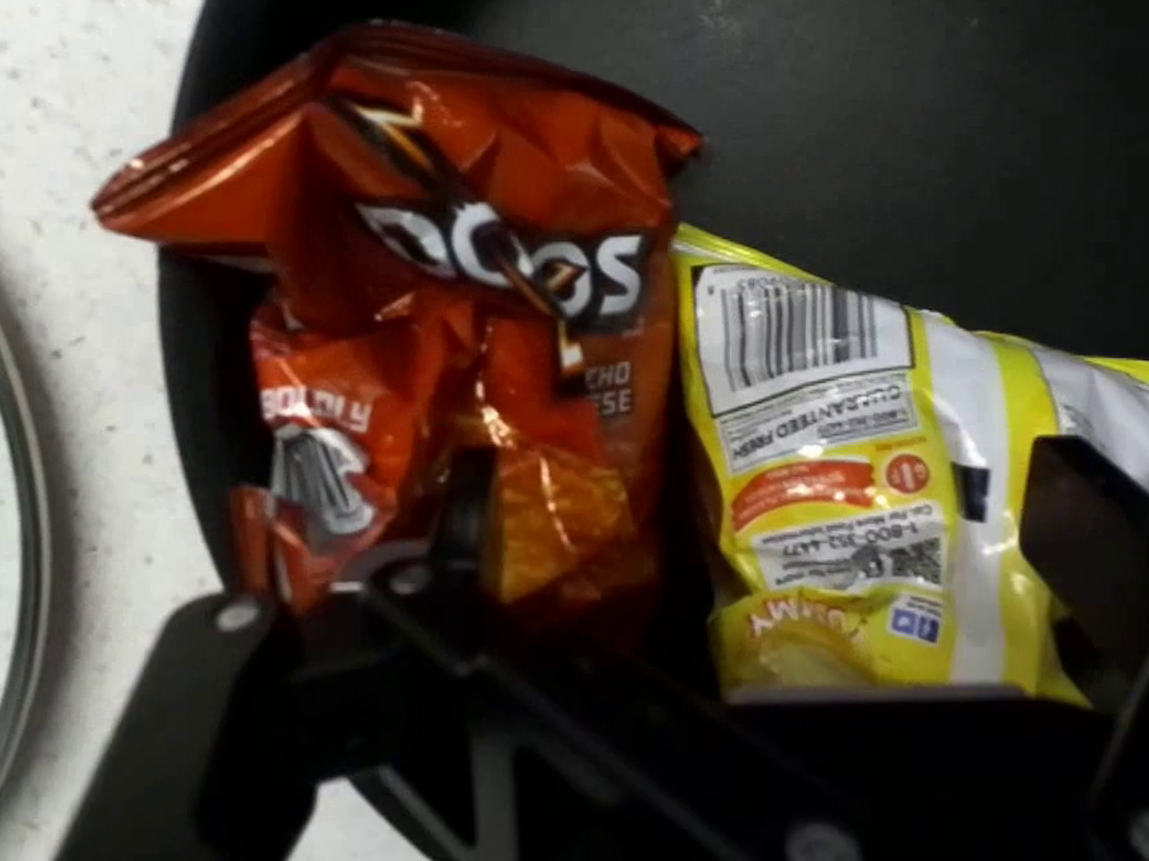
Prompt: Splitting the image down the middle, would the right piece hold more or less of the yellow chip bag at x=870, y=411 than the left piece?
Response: more

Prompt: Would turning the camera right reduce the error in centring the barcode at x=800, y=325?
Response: yes

